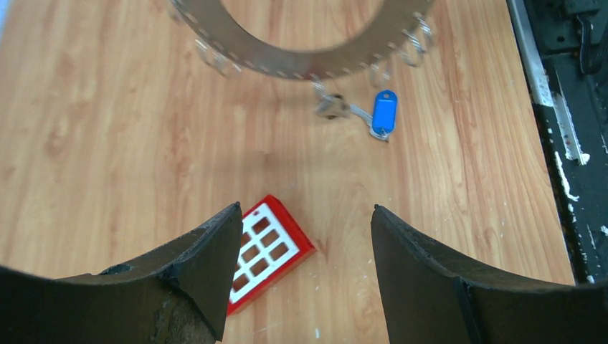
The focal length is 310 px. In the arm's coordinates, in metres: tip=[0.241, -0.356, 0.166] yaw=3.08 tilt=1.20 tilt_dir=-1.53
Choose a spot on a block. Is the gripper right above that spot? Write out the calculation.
Block: at (277, 246)
Where the gripper would land: (348, 240)
Error right in the image ≈ -0.057 m
Error up in the image ≈ -0.008 m
Image right, in the arm's axes = (cos(yaw), sin(yaw)) = (cos(3.08), sin(3.08)) = (-0.998, 0.062)
Image up, in the arm's axes = (-sin(yaw), cos(yaw)) = (-0.062, -0.998)
Move = error right × image right + error up × image up = -0.057 × (-0.998, 0.062) + (-0.008) × (-0.062, -0.998) = (0.057, 0.004) m
Goal = tip + move = (0.241, -0.356) + (0.057, 0.004) = (0.298, -0.352) m
Length of the move = √(0.057² + 0.004²) = 0.057 m
Lined up (within 0.02 m)? 0.057 ≥ 0.02, so no
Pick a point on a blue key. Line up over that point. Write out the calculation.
Blue key: at (385, 105)
Where the gripper would land: (348, 240)
Error right in the image ≈ 0.042 m
Error up in the image ≈ 0.133 m
Image right, in the arm's axes = (cos(yaw), sin(yaw)) = (cos(3.08), sin(3.08)) = (-0.998, 0.062)
Image up, in the arm's axes = (-sin(yaw), cos(yaw)) = (-0.062, -0.998)
Move = error right × image right + error up × image up = 0.042 × (-0.998, 0.062) + 0.133 × (-0.062, -0.998) = (-0.050, -0.130) m
Goal = tip + move = (0.241, -0.356) + (-0.050, -0.130) = (0.191, -0.486) m
Length of the move = √((-0.050)² + (-0.130)²) = 0.139 m
Already lined up (within 0.02 m)? 0.139 ≥ 0.02, so no
